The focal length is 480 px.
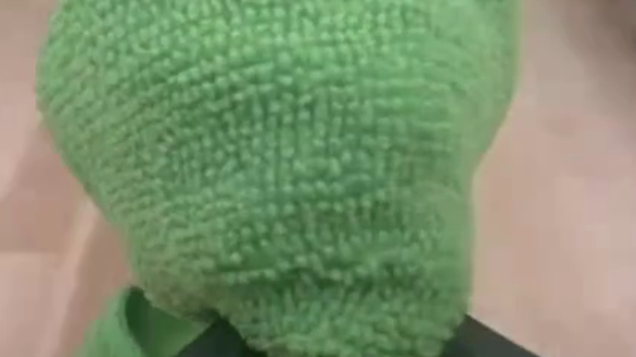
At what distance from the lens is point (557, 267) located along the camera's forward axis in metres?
0.24

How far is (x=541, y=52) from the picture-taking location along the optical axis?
0.34 metres

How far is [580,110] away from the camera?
310mm

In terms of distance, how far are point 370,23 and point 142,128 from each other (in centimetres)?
3.3

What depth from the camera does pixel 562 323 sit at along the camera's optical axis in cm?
22.8

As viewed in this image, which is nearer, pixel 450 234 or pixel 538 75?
pixel 450 234

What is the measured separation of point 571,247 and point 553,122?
0.286ft

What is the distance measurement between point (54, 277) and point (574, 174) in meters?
0.28

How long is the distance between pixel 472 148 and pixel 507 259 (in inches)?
7.81

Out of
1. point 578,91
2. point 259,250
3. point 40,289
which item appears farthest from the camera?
point 578,91

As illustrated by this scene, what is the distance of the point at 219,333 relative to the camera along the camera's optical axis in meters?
0.07

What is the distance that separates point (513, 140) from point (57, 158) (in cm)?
27.4

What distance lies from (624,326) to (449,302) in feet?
0.70

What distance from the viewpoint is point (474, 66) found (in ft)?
0.22

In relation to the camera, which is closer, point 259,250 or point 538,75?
point 259,250

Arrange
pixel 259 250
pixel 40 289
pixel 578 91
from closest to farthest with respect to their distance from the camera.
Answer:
pixel 259 250
pixel 40 289
pixel 578 91

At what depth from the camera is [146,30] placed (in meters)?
0.06

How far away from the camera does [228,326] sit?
0.07m

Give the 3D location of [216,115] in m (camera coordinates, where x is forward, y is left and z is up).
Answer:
(0.060, 0.013, 0.008)

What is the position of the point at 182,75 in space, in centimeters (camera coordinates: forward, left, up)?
(6.0, 1.7, 1.3)

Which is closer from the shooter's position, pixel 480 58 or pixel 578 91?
pixel 480 58

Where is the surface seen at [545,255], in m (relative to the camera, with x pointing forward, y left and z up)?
(0.249, -0.113, -0.038)

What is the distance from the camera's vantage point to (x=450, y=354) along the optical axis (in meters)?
0.06
